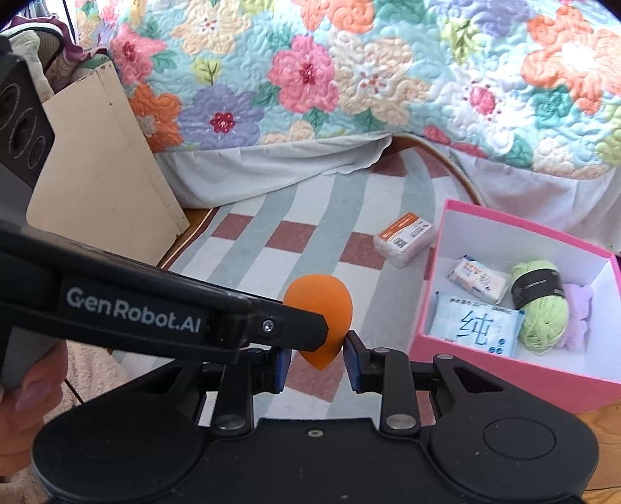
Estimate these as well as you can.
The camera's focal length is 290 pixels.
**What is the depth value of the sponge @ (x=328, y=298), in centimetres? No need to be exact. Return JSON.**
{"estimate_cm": 14}

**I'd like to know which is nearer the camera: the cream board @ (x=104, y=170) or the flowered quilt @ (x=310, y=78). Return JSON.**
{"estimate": "cream board"}

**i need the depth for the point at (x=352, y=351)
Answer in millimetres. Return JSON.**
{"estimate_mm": 117}

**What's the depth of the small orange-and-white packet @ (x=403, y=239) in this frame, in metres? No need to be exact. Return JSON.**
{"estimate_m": 0.42}

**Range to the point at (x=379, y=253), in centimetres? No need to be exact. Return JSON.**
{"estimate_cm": 44}

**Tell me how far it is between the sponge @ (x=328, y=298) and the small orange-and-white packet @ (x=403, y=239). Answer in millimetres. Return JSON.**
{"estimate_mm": 308}

